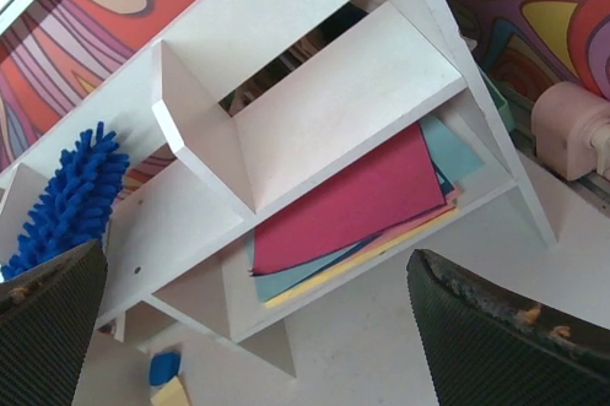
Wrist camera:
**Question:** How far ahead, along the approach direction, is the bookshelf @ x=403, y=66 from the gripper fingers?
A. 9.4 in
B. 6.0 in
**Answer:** A

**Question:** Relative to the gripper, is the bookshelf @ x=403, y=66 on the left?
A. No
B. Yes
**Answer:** A

